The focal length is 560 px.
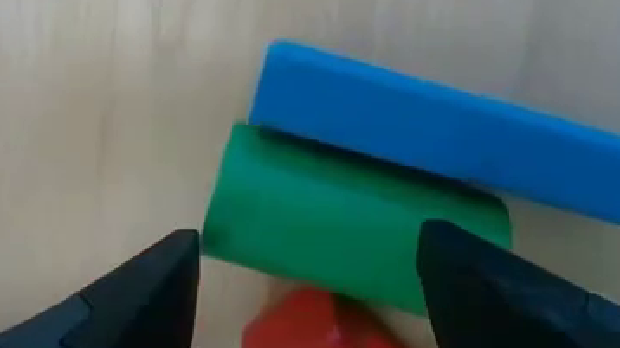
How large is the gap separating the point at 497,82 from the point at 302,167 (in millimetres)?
57

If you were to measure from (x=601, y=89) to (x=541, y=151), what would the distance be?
0.04 meters

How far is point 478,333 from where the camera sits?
0.09 m

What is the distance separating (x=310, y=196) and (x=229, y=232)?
0.73 inches

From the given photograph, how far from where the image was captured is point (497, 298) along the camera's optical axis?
0.265 ft

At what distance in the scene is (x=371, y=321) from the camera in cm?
15.4

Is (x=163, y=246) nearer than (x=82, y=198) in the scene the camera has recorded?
Yes

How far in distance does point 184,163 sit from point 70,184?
0.03m

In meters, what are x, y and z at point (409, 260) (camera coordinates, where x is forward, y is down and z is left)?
(0.121, 0.018, -0.020)

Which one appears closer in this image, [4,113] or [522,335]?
[522,335]

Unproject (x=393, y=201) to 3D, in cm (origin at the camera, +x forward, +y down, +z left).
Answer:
(11.8, 0.6, -1.7)

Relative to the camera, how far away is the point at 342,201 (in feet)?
0.38

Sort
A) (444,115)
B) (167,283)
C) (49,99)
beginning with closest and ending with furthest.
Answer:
1. (167,283)
2. (444,115)
3. (49,99)

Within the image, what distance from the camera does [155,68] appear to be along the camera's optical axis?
0.13 meters

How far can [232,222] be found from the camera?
4.55 inches

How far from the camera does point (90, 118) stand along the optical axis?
0.14m

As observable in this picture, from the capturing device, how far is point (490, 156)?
11.4 cm
